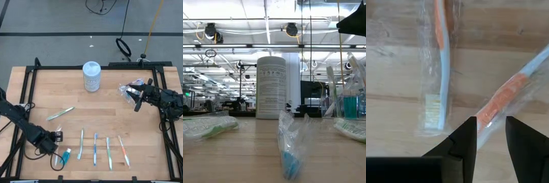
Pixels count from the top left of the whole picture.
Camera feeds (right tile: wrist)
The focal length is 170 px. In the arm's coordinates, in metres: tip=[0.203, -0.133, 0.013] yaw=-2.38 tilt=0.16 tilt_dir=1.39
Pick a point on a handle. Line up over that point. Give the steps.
Handle: pixel (502, 99)
Spot straight below the gripper: (491, 105)
Error right in the image ≈ 0.007 m
Error up in the image ≈ 0.006 m
Image right, in the arm's axes = (cos(yaw), sin(yaw)) = (cos(-2.38), sin(-2.38)) = (-0.724, -0.690)
Image up, in the arm's axes = (-sin(yaw), cos(yaw)) = (0.690, -0.724)
Move = error right · image right + error up · image up = 0.007 · (-0.724, -0.690) + 0.006 · (0.690, -0.724) = (-0.001, -0.009) m
Goal = tip + move = (0.203, -0.133) + (-0.001, -0.009) = (0.202, -0.142) m
Distance to move = √((-0.001)² + (-0.009)²) = 0.009 m
Lined up before moving (within 0.02 m)? 0.009 < 0.02, so yes
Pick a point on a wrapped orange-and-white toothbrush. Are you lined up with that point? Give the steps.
Wrapped orange-and-white toothbrush: pixel (534, 66)
Spot straight below the gripper: (491, 105)
Error right in the image ≈ 0.028 m
Error up in the image ≈ 0.033 m
Image right, in the arm's axes = (cos(yaw), sin(yaw)) = (cos(-2.38), sin(-2.38)) = (-0.724, -0.690)
Image up, in the arm's axes = (-sin(yaw), cos(yaw)) = (0.690, -0.724)
Move = error right · image right + error up · image up = 0.028 · (-0.724, -0.690) + 0.033 · (0.690, -0.724) = (0.002, -0.043) m
Goal = tip + move = (0.203, -0.133) + (0.002, -0.043) = (0.205, -0.176) m
Distance to move = √(0.002² + (-0.043)²) = 0.043 m
Lined up (within 0.02 m)? 0.043 ≥ 0.02, so no
